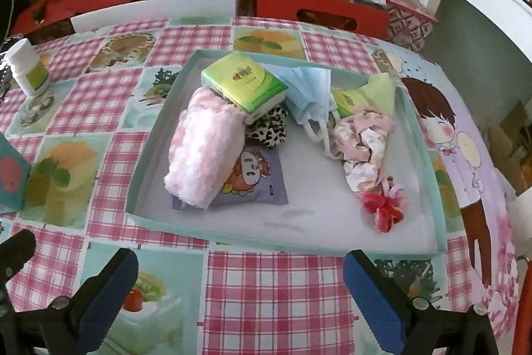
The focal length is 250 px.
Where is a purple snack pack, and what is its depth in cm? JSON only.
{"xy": [254, 178], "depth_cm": 20.9}
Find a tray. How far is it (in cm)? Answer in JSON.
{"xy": [324, 218], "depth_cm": 21.1}
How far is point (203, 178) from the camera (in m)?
0.171
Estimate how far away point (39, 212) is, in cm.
21.0
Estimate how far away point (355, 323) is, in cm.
16.4
